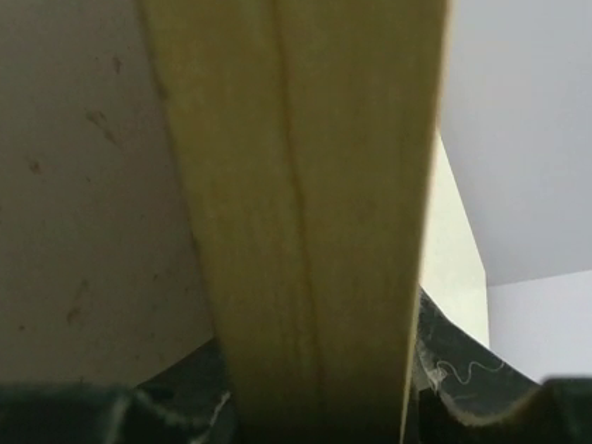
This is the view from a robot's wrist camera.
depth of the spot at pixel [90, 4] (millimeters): 208
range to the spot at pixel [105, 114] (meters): 0.204
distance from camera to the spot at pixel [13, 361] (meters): 0.156
